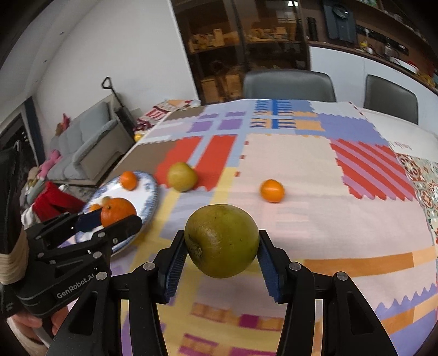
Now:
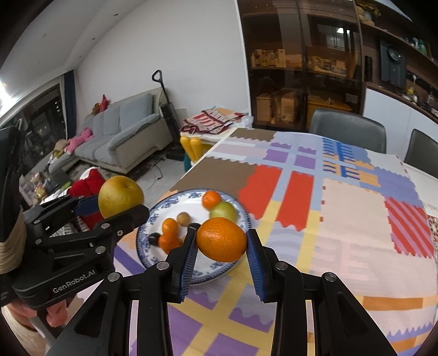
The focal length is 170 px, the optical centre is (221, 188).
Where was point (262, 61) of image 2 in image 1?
[201, 45]
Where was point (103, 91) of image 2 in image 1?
[62, 110]
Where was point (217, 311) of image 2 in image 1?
hidden
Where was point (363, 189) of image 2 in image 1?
[299, 136]
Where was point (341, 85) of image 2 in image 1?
[288, 51]
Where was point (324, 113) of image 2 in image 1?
[256, 76]
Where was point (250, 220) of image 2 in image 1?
[160, 190]
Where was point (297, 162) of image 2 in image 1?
[221, 126]
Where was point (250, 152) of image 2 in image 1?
[176, 130]
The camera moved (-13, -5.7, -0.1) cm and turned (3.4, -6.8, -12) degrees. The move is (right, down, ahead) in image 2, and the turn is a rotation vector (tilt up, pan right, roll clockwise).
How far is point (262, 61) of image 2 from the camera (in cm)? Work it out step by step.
In image 1: (201, 45)
Lens distortion: too large to triangulate
Depth ≈ 97.8 cm
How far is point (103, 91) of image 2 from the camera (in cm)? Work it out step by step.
In image 1: (62, 110)
Lens distortion: too large to triangulate
Depth ≈ 227.2 cm
